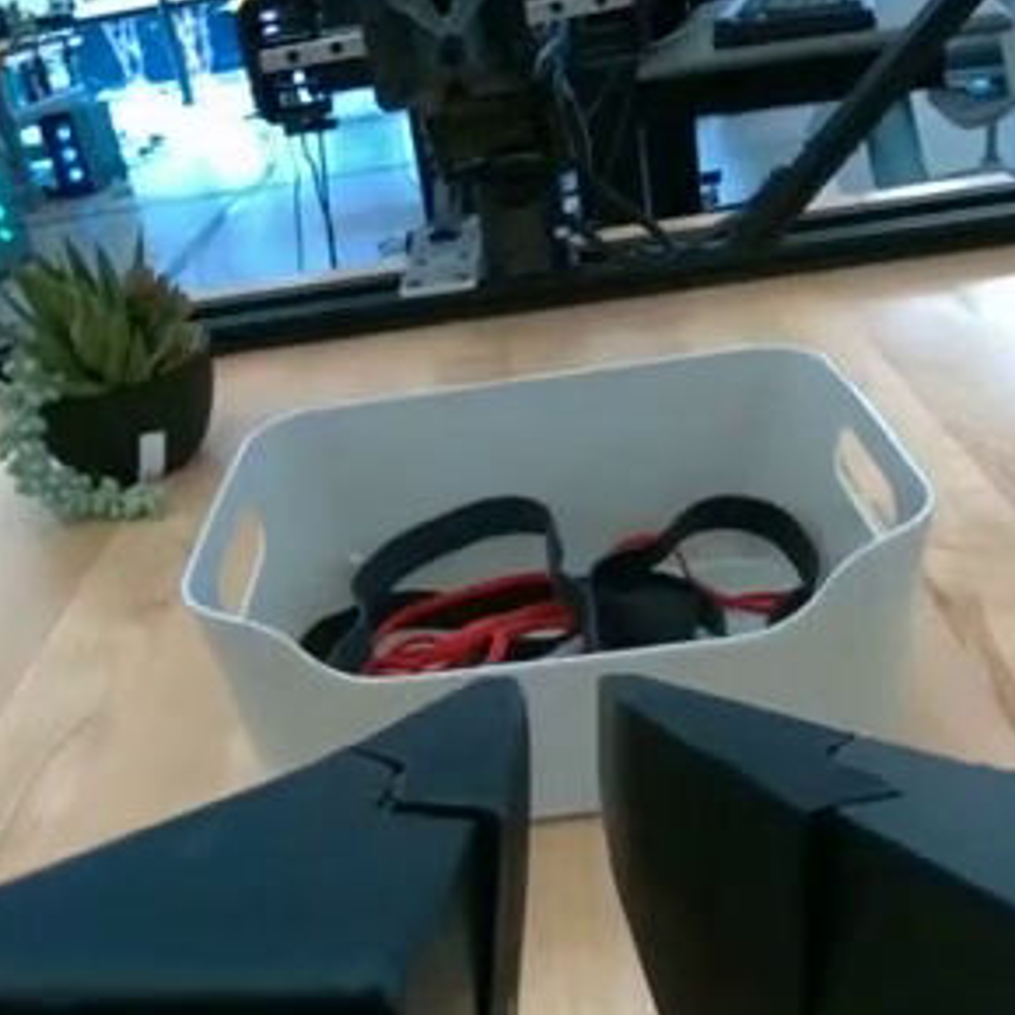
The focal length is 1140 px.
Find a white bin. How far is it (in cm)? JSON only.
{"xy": [624, 439], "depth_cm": 39.7}
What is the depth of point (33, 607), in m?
0.482
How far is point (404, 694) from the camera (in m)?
0.286
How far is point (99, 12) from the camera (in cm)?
407.5
